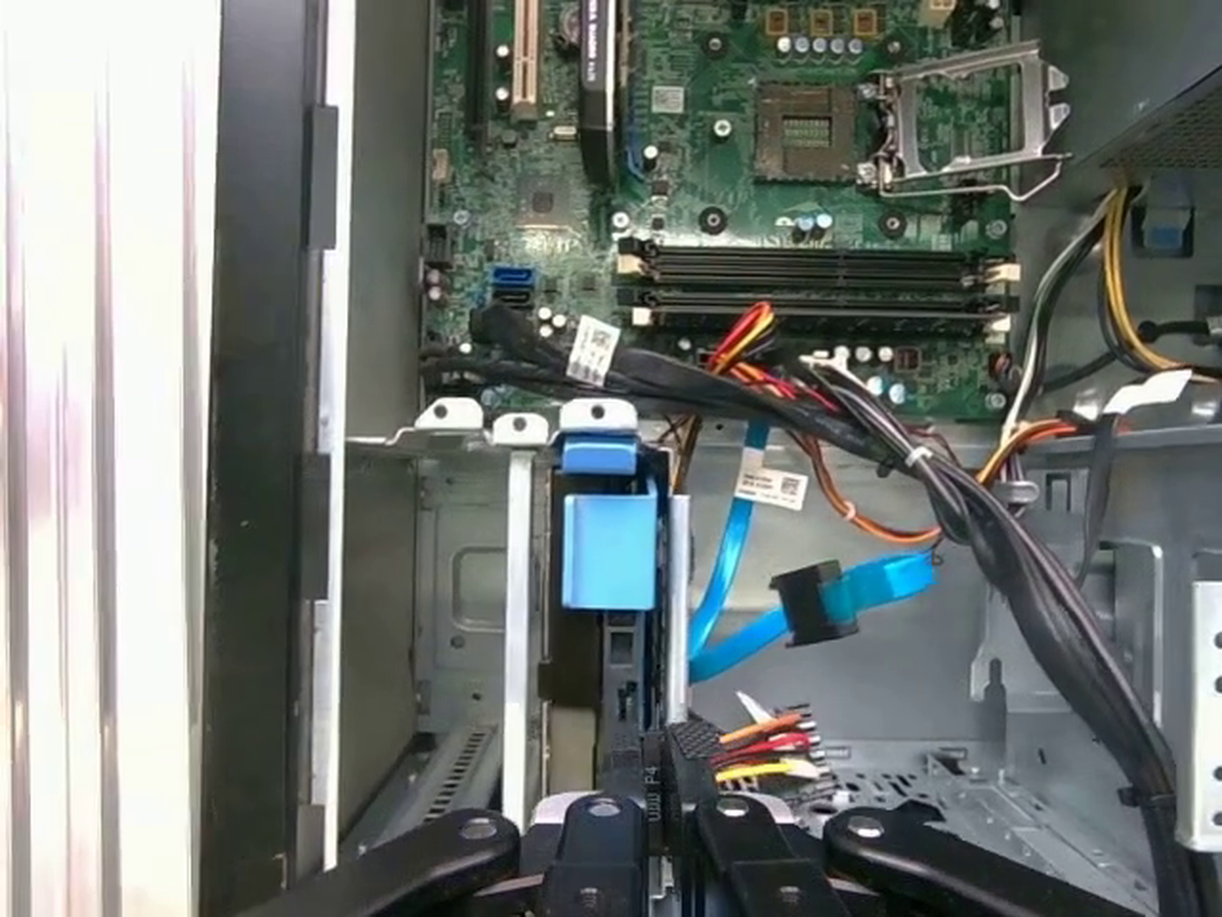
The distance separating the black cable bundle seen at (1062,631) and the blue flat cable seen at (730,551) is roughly 10.6 cm.
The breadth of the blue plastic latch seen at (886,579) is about 1.2 cm.
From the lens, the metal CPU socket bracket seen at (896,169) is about 31.3 cm away.
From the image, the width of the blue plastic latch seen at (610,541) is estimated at 2.2 cm.
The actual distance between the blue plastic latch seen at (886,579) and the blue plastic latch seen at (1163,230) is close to 24.8 cm.
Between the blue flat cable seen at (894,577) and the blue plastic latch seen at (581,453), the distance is 8.9 cm.
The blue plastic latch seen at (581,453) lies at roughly 17.1 cm from the camera.
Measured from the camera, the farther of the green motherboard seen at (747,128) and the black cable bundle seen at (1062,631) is the green motherboard.
